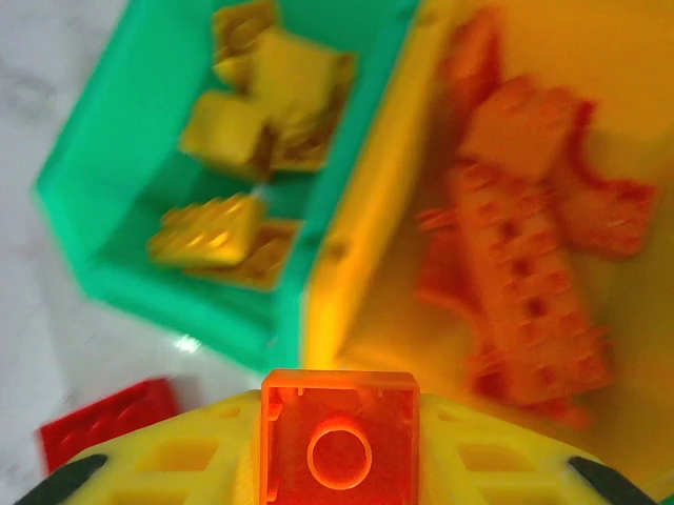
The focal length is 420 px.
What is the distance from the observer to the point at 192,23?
0.639ft

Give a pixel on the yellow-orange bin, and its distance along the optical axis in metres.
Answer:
(335, 258), 0.132 metres

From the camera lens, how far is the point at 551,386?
14.6 centimetres

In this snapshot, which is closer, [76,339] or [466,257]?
[466,257]

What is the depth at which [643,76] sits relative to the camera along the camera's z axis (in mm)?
161

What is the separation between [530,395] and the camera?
148 millimetres

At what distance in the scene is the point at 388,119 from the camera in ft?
0.456

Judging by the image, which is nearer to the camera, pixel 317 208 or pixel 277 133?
pixel 317 208

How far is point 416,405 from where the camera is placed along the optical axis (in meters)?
0.079

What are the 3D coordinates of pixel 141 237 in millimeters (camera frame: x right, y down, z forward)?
(-98, -9, 208)

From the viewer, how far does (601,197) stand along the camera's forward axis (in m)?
0.178

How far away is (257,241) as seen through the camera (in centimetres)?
19.3

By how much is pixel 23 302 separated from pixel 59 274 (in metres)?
0.028

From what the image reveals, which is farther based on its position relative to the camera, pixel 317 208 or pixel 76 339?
pixel 76 339

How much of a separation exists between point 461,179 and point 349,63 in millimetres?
88

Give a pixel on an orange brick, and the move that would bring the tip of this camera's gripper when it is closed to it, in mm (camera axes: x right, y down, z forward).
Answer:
(339, 437), offset (0, -2, -16)

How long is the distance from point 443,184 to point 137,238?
0.499 feet

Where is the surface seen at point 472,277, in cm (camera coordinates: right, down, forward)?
(5.6, 0.9, 17.0)

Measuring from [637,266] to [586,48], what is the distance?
89 millimetres
